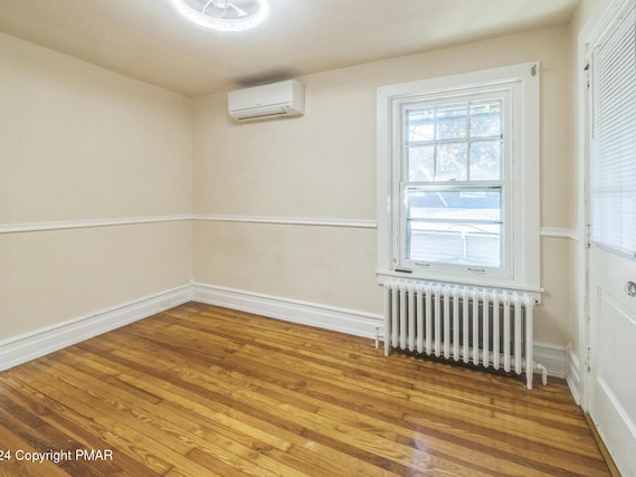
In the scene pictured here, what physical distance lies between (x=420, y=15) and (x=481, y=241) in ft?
5.44

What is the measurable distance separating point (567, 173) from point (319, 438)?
2315 millimetres

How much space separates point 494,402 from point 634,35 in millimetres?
1974

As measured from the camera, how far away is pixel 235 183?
354 cm

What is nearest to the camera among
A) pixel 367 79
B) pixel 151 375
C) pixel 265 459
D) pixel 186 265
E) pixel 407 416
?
pixel 265 459

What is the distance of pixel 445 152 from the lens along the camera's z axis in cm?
249

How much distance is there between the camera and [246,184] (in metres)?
3.46

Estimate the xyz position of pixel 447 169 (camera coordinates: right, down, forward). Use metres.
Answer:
(1.05, -0.56, 2.49)

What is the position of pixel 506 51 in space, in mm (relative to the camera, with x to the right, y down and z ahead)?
(1378, -1359, 2221)

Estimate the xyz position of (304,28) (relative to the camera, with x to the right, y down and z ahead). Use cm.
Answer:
(-9, -148, 219)

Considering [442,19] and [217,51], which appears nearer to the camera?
[442,19]

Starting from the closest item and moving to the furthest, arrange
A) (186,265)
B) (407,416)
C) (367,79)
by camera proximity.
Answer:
(407,416) → (367,79) → (186,265)

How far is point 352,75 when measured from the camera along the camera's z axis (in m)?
2.80

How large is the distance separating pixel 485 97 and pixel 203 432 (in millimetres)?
2917

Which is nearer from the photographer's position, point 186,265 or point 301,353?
point 301,353

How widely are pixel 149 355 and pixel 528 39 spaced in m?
3.73

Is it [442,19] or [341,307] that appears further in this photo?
[341,307]

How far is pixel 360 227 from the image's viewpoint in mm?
2837

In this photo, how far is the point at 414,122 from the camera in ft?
8.59

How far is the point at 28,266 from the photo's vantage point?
253 cm

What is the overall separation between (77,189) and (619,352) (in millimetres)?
3909

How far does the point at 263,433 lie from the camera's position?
5.49 ft

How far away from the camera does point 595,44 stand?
5.24ft
